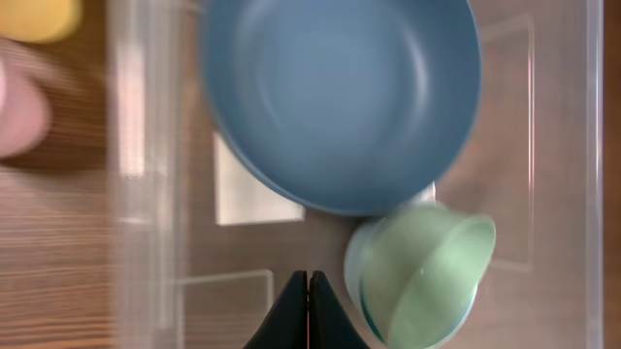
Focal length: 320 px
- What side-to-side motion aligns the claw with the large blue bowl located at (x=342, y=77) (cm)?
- Approximately 2.5 cm to the right.
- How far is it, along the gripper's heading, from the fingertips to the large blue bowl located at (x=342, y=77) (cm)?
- About 19.3 cm.
